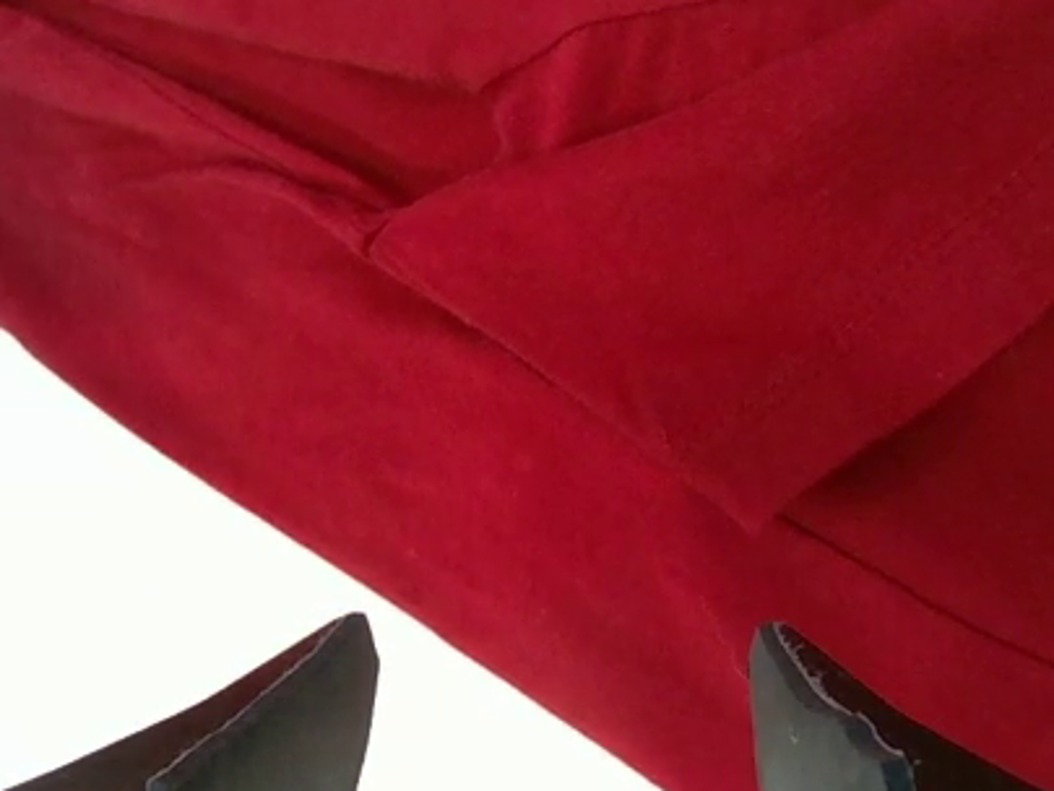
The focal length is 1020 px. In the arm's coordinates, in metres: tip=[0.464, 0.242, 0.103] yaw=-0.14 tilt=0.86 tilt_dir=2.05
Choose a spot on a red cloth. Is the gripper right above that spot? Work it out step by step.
Red cloth: pixel (912, 277)
Going straight down, the gripper lands at: (774, 546)
Error right in the picture ≈ 0.025 m
Error up in the picture ≈ 0.054 m
Picture right, in the arm's axes = (cos(yaw), sin(yaw)) = (cos(-0.14), sin(-0.14)) = (0.990, -0.140)
Picture up, in the arm's axes = (-sin(yaw), cos(yaw)) = (0.140, 0.990)
Move = error right × picture right + error up × picture up = 0.025 × (0.990, -0.140) + 0.054 × (0.140, 0.990) = (0.032, 0.050) m
Target = tip + move = (0.464, 0.242) + (0.032, 0.050) = (0.496, 0.292) m
Length of the move = √(0.032² + 0.050²) = 0.059 m
Lined up (within 0.02 m)? 0.059 ≥ 0.02, so no
